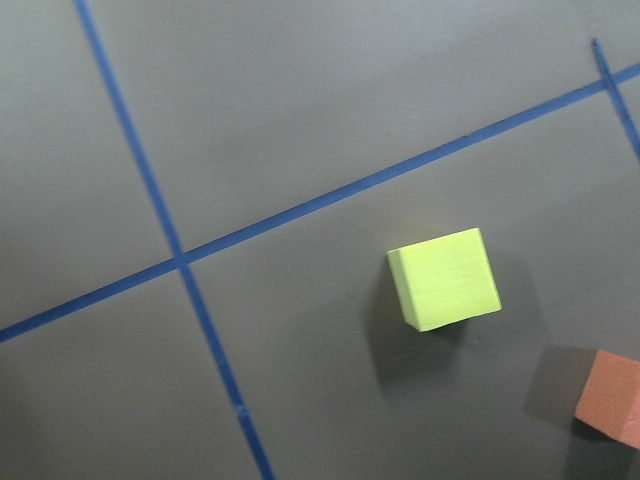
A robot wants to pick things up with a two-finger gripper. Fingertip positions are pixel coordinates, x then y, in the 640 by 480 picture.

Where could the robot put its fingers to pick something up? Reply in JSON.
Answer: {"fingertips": [[416, 227], [457, 329]]}

